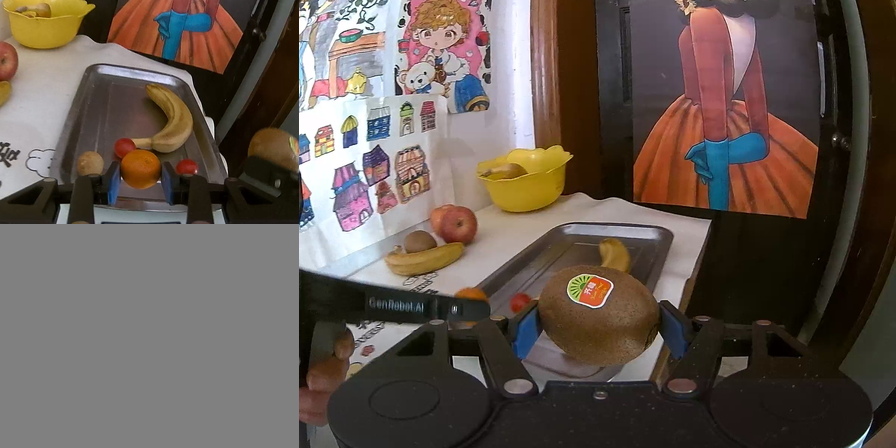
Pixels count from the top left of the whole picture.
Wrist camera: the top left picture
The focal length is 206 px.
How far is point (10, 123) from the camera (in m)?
0.228
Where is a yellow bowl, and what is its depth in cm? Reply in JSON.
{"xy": [47, 27], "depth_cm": 35.5}
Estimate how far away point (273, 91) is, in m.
0.776
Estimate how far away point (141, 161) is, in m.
0.141
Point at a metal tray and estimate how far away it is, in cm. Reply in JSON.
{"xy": [95, 102], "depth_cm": 31.5}
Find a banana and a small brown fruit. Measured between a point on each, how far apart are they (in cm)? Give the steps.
Banana: pixel (172, 116), depth ≈ 29.0 cm
Small brown fruit: pixel (90, 163), depth ≈ 19.5 cm
Gap in the image plane ≈ 10.6 cm
Depth gap = 29.0 - 19.5 = 9.5 cm
Straight-line distance = sqrt(gap in the image plane^2 + depth gap^2) = sqrt(10.6^2 + 9.5^2) = 14.2 cm
